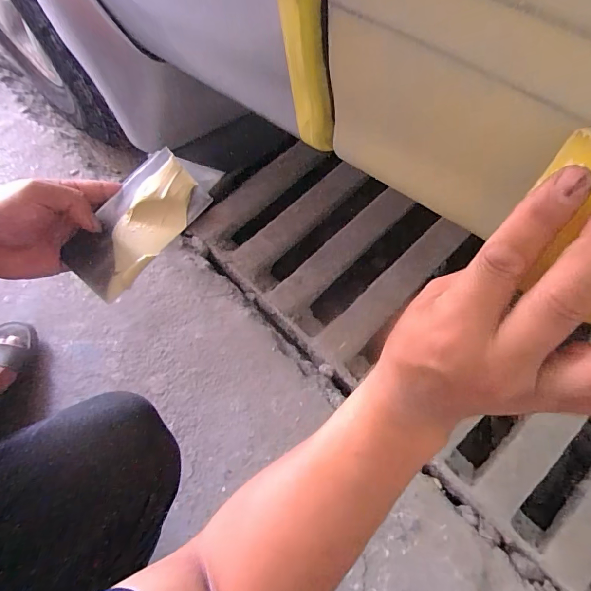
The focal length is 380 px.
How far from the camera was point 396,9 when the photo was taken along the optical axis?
0.593 feet

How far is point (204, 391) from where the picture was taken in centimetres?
64.7

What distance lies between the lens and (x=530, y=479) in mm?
597

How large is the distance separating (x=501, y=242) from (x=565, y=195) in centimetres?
2.8

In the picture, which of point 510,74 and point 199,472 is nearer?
point 510,74

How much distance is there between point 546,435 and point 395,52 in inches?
25.22

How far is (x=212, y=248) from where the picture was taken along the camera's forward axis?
82.2 centimetres

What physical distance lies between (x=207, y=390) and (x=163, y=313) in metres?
0.17

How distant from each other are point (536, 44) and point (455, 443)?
64.0cm

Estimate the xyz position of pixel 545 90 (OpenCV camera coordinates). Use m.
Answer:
(0.106, -0.087, 0.162)

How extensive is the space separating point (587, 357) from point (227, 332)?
607 mm

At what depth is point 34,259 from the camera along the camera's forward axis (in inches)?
12.51

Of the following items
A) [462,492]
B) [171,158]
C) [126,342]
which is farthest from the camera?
[126,342]

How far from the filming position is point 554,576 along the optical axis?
0.56m

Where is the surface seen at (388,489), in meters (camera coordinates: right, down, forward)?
(0.056, 0.116, 0.230)

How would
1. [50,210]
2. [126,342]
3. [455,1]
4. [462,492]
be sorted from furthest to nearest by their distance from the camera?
[126,342] > [462,492] > [50,210] > [455,1]

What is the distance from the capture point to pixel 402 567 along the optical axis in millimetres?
563

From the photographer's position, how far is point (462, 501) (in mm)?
624

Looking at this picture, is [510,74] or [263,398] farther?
[263,398]

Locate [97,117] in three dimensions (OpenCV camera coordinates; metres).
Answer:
(-0.373, -0.336, 0.721)

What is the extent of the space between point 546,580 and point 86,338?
0.84 metres

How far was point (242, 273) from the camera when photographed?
801 millimetres

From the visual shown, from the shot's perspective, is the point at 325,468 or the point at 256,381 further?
the point at 256,381
